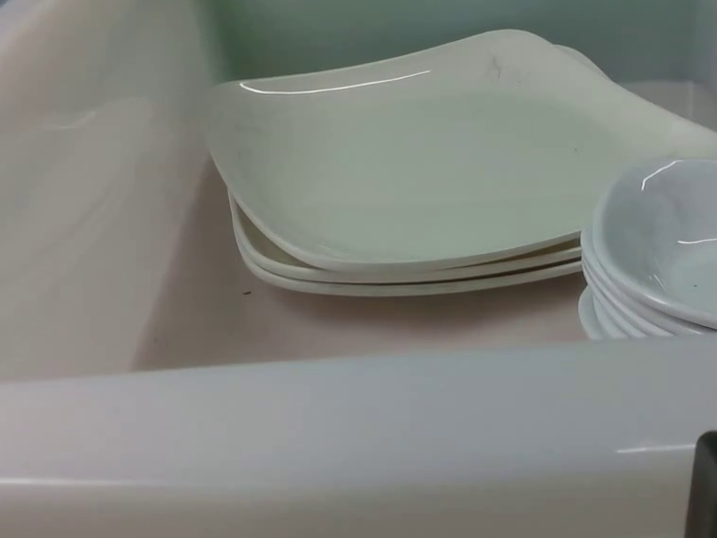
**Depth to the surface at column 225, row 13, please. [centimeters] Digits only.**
58

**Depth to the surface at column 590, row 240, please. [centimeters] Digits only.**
32

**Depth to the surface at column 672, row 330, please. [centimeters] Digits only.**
28

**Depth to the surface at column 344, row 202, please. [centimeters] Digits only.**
45

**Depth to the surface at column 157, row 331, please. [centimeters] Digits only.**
40

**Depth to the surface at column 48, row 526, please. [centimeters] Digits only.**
14

